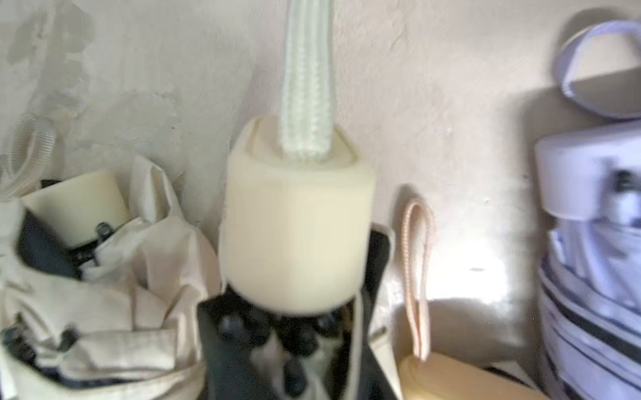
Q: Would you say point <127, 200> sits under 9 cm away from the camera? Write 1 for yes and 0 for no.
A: 0
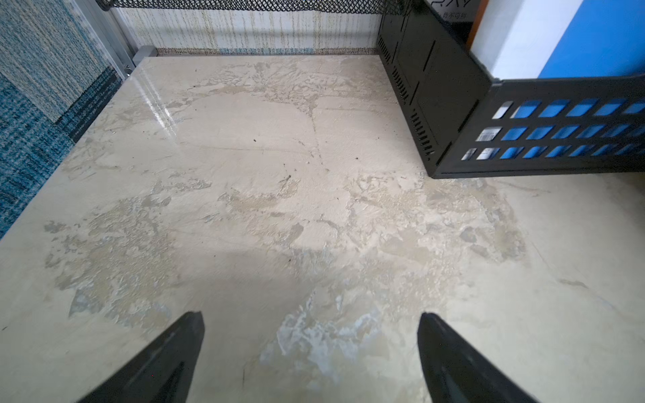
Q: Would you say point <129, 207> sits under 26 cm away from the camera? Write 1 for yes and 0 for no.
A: 1
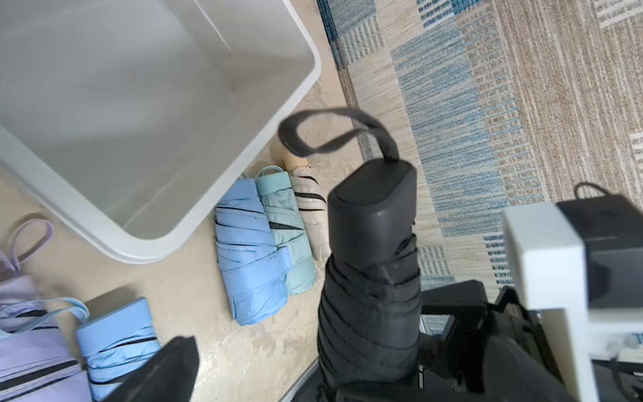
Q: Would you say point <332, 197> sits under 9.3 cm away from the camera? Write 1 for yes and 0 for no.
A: 0
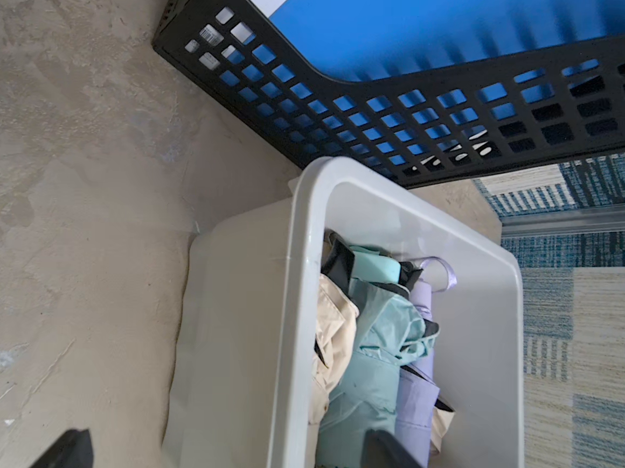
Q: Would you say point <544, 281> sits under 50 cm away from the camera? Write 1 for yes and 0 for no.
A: 0
